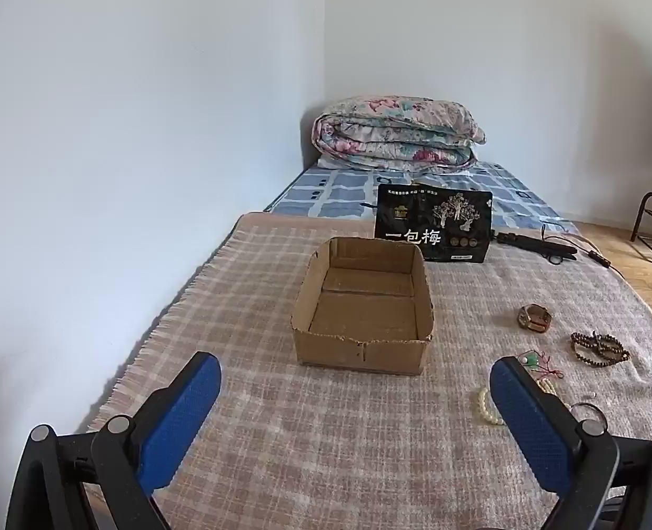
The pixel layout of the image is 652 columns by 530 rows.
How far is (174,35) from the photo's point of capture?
0.406 m

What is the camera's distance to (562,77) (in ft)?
4.286

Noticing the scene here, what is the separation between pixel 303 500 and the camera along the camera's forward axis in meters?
0.252

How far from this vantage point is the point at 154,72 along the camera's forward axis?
39.4 centimetres

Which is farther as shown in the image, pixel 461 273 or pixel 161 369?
pixel 461 273

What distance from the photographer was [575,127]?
4.705 ft

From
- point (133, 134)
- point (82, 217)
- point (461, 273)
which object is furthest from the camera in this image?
point (461, 273)

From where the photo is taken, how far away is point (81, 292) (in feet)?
1.075

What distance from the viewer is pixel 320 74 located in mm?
1512

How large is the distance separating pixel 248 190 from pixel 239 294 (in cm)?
40.0

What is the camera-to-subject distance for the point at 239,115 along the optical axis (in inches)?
28.67

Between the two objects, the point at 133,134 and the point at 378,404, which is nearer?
the point at 378,404

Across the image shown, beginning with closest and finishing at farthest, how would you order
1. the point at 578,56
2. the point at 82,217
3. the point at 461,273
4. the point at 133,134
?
1. the point at 82,217
2. the point at 133,134
3. the point at 461,273
4. the point at 578,56

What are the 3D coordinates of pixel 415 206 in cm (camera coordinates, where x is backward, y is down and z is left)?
(-60.8, -11.4, -17.4)

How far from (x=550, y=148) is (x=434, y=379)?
6.256 feet

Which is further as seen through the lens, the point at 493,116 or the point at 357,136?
the point at 493,116

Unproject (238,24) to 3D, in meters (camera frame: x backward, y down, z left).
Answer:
(-0.605, -0.576, 0.224)

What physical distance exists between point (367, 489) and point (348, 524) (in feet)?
0.143

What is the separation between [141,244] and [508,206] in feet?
3.560

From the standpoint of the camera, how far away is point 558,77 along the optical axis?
131.7 centimetres

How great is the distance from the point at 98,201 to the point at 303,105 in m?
1.144

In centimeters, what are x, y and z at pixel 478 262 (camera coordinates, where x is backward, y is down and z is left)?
(-62.5, -0.4, -31.6)

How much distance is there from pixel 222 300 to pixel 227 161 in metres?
0.349
